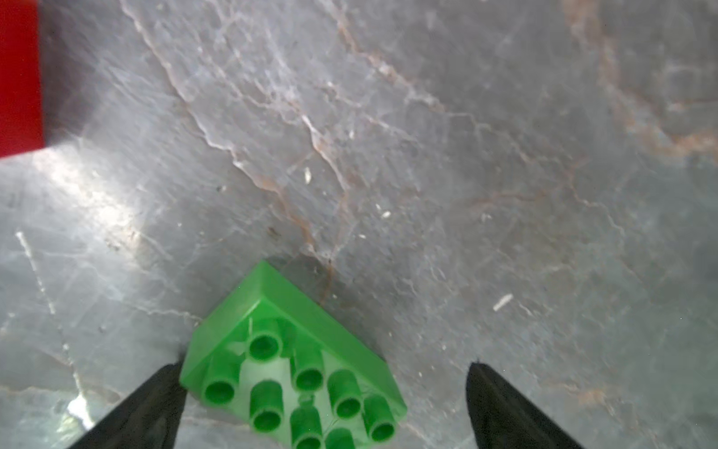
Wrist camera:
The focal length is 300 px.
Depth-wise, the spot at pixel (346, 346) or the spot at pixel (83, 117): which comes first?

the spot at pixel (83, 117)

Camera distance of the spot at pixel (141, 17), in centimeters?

approximately 6.2 cm

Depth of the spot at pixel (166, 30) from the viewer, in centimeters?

approximately 6.4 cm

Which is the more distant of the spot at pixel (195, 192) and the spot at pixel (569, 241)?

the spot at pixel (569, 241)

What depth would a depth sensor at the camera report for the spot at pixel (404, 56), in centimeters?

approximately 8.2 cm

